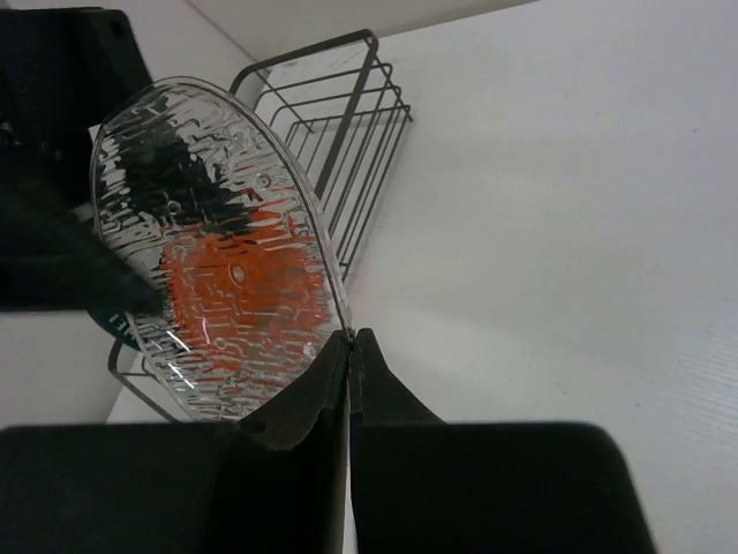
In camera coordinates, the surface at (534, 20) has a depth of 18.1 in.
The surface at (450, 259) sits 16.4 in from the camera.
Measured from the camera, the surface at (120, 203) is 6.6 in away.
Between the surface at (334, 124) and the surface at (140, 306), the nearer to the camera turns out to be the surface at (140, 306).
The surface at (531, 447) has a depth from the camera of 1.3 in.
As the crow flies, the surface at (534, 20) to the surface at (531, 447) is 21.0 in.
